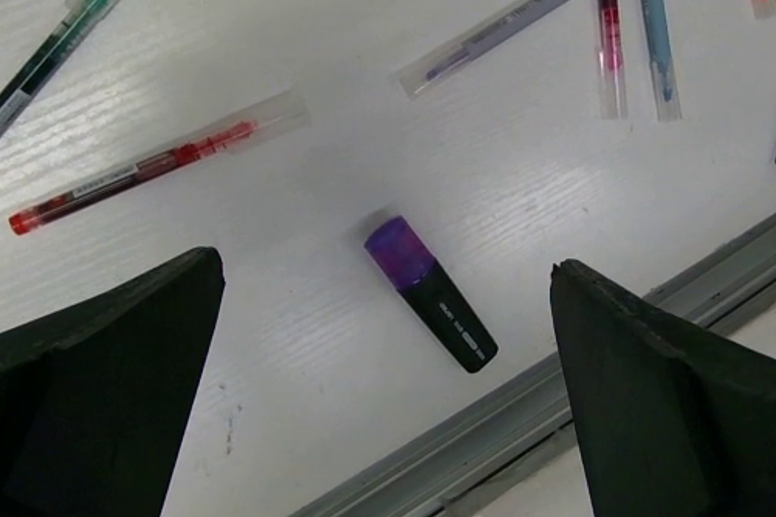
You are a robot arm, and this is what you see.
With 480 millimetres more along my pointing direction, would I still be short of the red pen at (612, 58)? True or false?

False

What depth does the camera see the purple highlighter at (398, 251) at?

318 millimetres

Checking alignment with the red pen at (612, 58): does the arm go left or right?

Right

